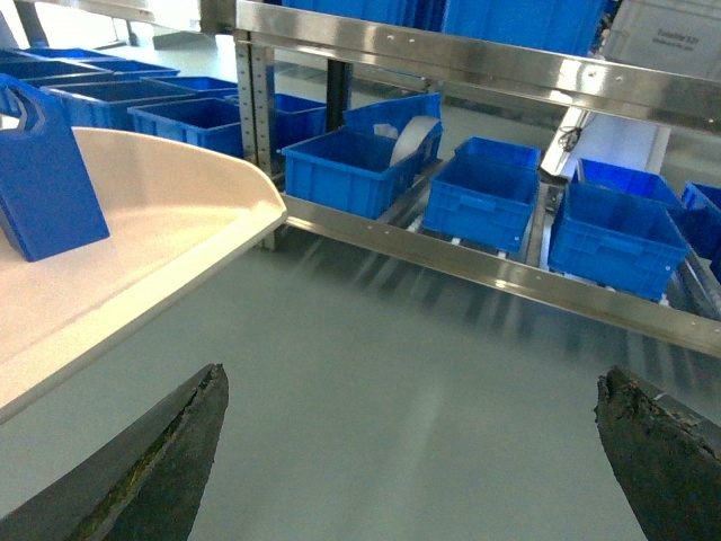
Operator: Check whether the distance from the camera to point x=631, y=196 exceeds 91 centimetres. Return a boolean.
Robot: true
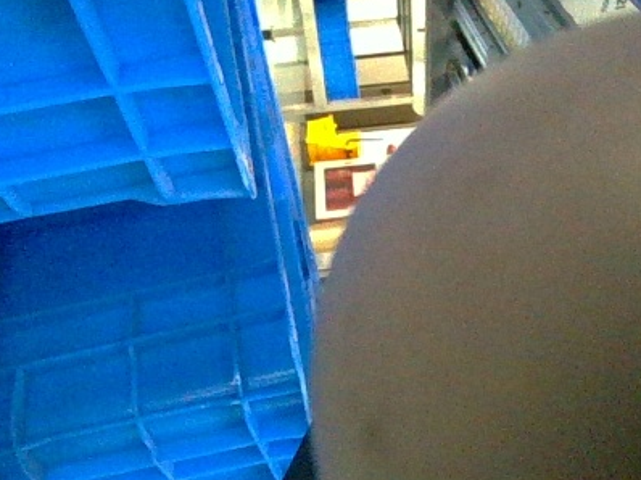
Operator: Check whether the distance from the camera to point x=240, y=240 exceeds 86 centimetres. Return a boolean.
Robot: false
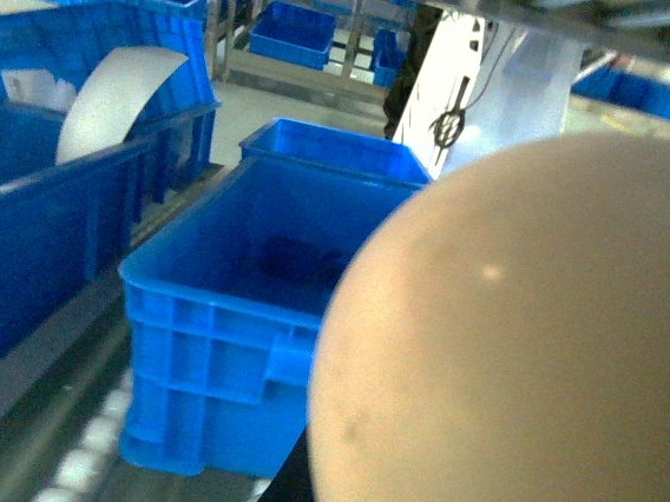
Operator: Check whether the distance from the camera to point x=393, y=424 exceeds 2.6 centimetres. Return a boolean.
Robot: true
